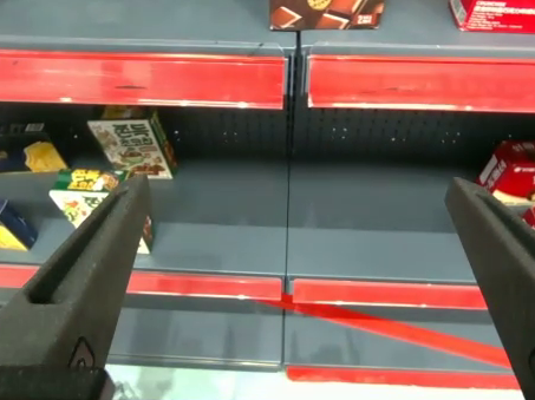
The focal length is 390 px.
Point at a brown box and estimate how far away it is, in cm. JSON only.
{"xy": [305, 7], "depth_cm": 30.7}
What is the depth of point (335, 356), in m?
0.93
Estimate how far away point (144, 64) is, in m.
0.31
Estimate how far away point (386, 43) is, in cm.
31.2
